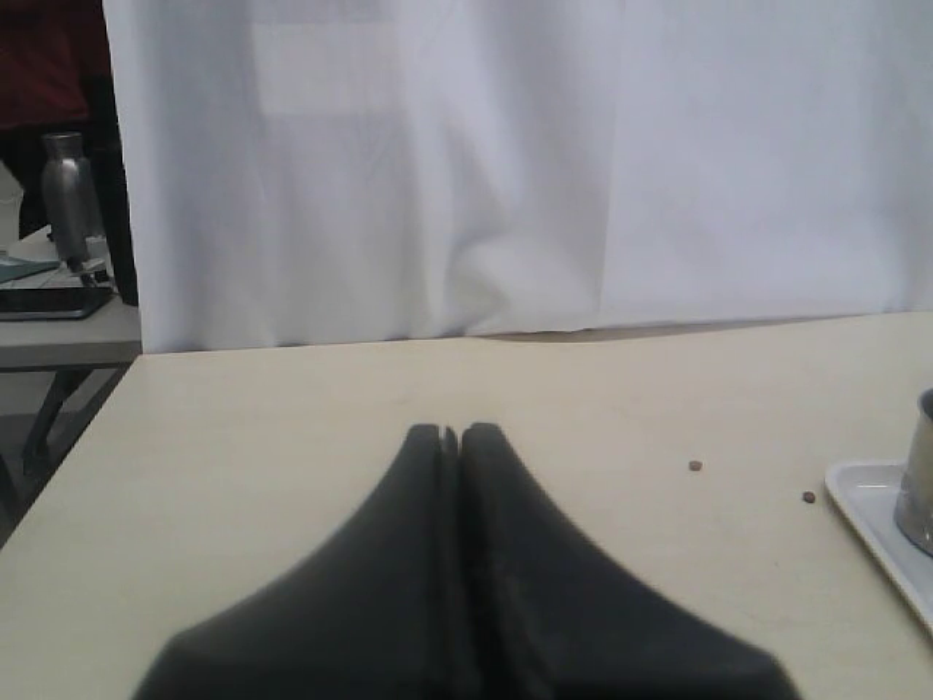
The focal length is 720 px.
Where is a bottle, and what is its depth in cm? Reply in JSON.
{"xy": [69, 193], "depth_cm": 96.4}
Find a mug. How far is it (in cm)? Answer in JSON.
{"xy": [914, 502], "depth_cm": 41.3}
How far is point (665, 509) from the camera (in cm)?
45.3
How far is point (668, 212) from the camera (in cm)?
64.9
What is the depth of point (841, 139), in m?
0.65
